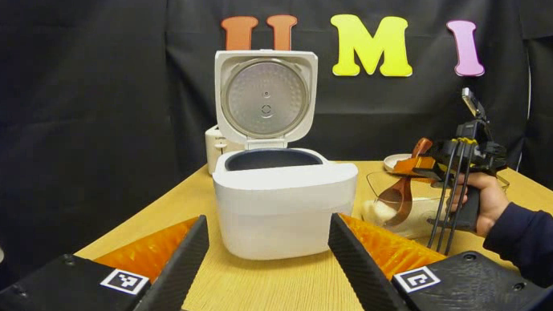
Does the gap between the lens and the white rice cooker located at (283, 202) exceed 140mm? yes
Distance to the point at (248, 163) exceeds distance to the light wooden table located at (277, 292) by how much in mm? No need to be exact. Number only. 222
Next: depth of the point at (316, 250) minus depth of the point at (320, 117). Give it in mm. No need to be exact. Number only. -601
